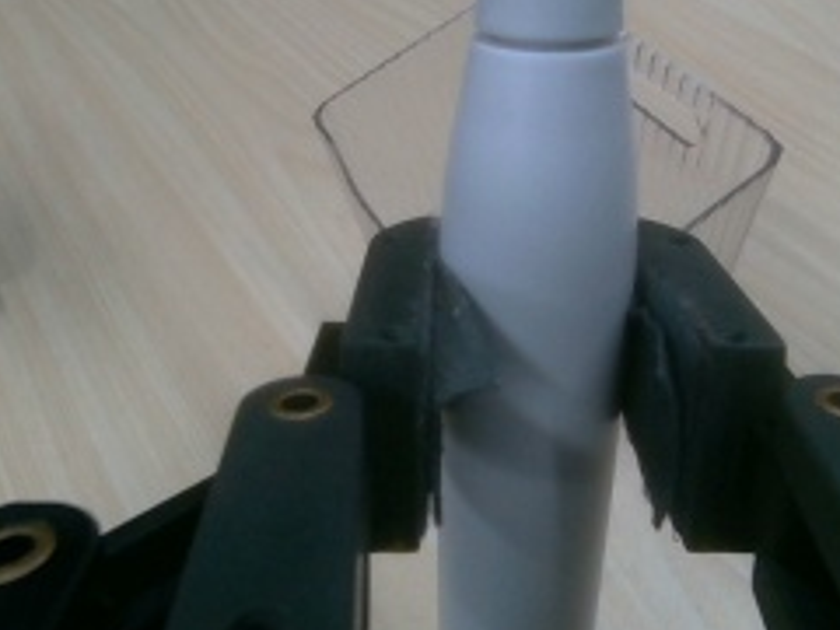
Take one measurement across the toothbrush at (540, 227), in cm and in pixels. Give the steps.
Real size ≈ 2.2 cm
Edge pixels: (442, 226), (635, 228)
Size in the image = √((635 − 442)² + (228 − 226)²) = 193 px
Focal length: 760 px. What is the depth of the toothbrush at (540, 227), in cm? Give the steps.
Depth = focal length × real size / size in the image = 760 × 2.2 / 193 = 8.7 cm
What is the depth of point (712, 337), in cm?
7.4
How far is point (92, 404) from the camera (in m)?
0.304
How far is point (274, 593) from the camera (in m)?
0.049
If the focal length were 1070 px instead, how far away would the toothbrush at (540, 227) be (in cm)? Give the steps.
Depth = focal length × real size / size in the image = 1070 × 2.2 / 193 = 12.2 cm
